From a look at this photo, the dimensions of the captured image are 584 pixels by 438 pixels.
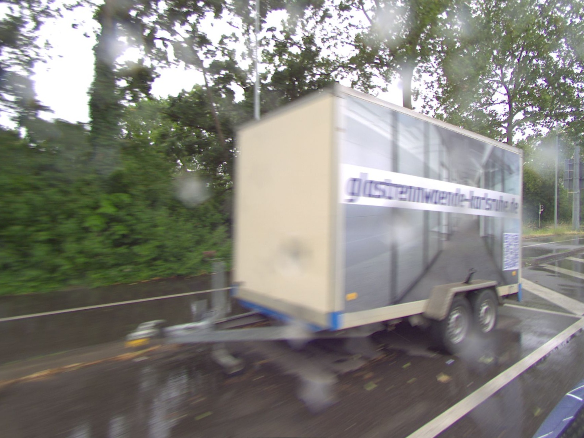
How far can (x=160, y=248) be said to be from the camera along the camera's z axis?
805 centimetres

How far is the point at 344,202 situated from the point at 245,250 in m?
1.75

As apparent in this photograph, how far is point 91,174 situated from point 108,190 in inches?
20.7

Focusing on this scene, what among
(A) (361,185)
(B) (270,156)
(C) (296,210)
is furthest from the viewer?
(B) (270,156)

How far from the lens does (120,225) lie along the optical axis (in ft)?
25.0

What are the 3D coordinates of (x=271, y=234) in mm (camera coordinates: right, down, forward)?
(-239, 170, 4179)

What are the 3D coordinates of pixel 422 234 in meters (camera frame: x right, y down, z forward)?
(1.44, 0.16, 4.02)

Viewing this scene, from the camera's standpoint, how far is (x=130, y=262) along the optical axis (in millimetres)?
7751

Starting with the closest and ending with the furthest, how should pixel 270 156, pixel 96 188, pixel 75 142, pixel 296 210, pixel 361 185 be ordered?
pixel 361 185
pixel 296 210
pixel 270 156
pixel 96 188
pixel 75 142

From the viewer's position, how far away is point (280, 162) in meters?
4.06

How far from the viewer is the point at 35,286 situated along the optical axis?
6.30 metres

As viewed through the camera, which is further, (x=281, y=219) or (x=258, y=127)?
(x=258, y=127)

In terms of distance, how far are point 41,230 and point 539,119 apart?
78.2 ft

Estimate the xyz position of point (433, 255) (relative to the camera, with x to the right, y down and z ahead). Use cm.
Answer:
(161, 40, 415)

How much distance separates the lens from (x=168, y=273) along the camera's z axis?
7.89m

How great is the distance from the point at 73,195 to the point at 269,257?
4.86m

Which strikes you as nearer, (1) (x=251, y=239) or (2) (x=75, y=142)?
(1) (x=251, y=239)

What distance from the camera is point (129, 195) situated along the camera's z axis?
8.66m

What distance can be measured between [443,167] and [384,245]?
4.56ft

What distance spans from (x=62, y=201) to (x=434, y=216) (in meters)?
6.73

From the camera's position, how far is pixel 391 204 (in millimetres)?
3718

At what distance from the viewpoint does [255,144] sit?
4.45 meters
